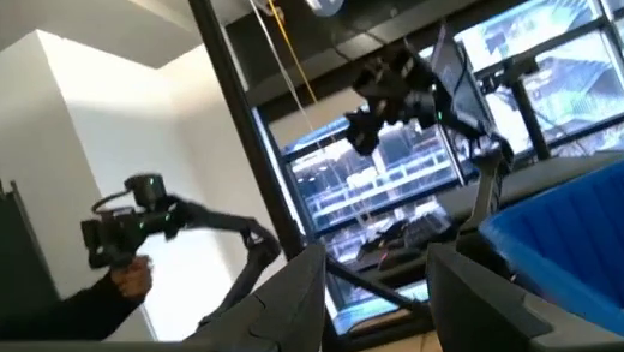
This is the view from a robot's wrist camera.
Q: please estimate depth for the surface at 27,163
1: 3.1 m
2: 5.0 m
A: 1
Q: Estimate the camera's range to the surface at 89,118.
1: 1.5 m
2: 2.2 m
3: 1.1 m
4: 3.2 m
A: 4
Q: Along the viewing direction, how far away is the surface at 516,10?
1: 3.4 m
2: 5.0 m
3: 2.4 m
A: 1
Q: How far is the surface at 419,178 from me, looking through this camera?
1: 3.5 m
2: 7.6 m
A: 1
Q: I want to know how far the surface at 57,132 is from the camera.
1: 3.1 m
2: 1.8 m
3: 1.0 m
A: 1
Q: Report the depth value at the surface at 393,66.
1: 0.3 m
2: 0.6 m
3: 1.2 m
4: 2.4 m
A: 2
